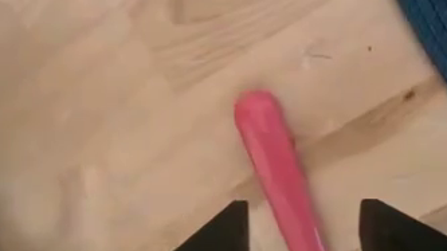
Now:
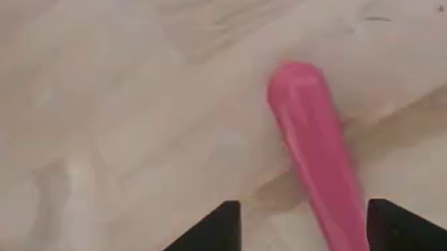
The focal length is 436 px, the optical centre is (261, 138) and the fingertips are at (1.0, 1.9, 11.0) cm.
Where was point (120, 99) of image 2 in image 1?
[121, 119]
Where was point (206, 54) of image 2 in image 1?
[187, 83]
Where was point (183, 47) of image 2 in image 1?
[169, 77]
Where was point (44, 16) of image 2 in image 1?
[63, 54]
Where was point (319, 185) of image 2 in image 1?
[279, 188]
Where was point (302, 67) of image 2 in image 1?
[262, 95]
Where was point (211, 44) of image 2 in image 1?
[191, 75]
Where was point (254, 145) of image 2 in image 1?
[225, 155]
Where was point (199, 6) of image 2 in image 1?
[180, 45]
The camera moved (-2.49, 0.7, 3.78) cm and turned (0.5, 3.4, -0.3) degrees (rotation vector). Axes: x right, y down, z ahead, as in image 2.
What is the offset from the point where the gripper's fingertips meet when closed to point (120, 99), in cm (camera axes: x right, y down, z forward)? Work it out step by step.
Match in image 1: (121, 119)
Lens distortion: small
Corrected for the turn = (121, 119) rotated by (-0.5, -3.4, 0.3) degrees = (92, 122)
Parallax in x = 92 - 120 = -28 px
Pixels from centre = 92 - 261 = -169 px
Depth = (focal length * move right - pixels from centre * move ahead) / parallax = (436 * (-2.49) - (-169) * 3.78) / (-28) = (-1085.64 - (-638.82)) / (-28) = -446.82 / (-28) = 16.0 cm
Right of the camera = (x - centre x) * depth / focal length = (120 - 261) * 16.0 / 436 = -5.2 cm
Down from the camera = (y - centre y) * depth / focal length = (99 - 138) * 16.0 / 436 = -1.4 cm
From the fingertips = (right, down, depth) - fingertips = (-5.2, -1.4, 16.0) - (1.0, 1.9, 11.0) = (-6.2, -3.3, 5.0) cm
Between the fingers? no
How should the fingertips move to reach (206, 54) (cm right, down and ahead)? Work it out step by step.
Match in image 1: (187, 83)
Lens distortion: small
Corrected for the turn = (187, 83) rotated by (-0.5, -3.4, 0.3) degrees = (160, 86)
Parallax in x = 160 - 206 = -46 px
Pixels from centre = 160 - 261 = -101 px
Depth = (focal length * move right - pixels from centre * move ahead) / parallax = (436 * (-2.49) - (-101) * 3.78) / (-46) = (-1085.64 - (-381.78)) / (-46) = -703.86 / (-46) = 15.3 cm
Right of the camera = (x - centre x) * depth / focal length = (206 - 261) * 15.3 / 436 = -1.9 cm
Down from the camera = (y - centre y) * depth / focal length = (54 - 138) * 15.3 / 436 = -2.9 cm
From the fingertips = (right, down, depth) - fingertips = (-1.9, -2.9, 15.3) - (1.0, 1.9, 11.0) = (-2.9, -4.8, 4.3) cm
Between the fingers? no
